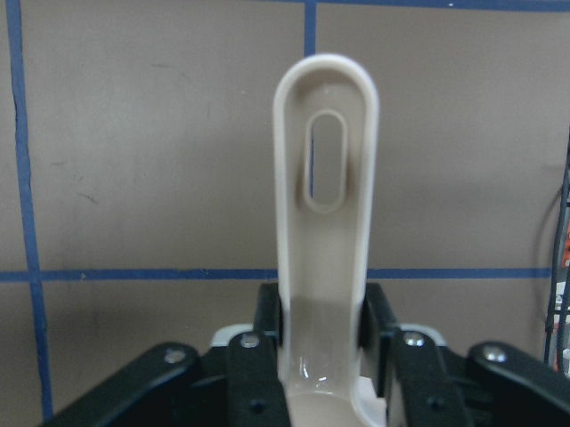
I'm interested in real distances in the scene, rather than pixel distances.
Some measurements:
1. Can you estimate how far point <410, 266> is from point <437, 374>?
approx. 11.8 in
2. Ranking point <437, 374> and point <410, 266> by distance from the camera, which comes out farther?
point <410, 266>
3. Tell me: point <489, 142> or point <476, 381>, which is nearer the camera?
point <476, 381>
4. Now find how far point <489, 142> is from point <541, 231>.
approx. 3.9 in
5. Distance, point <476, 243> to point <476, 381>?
approx. 12.1 in
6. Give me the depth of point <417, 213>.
approx. 14.7 in
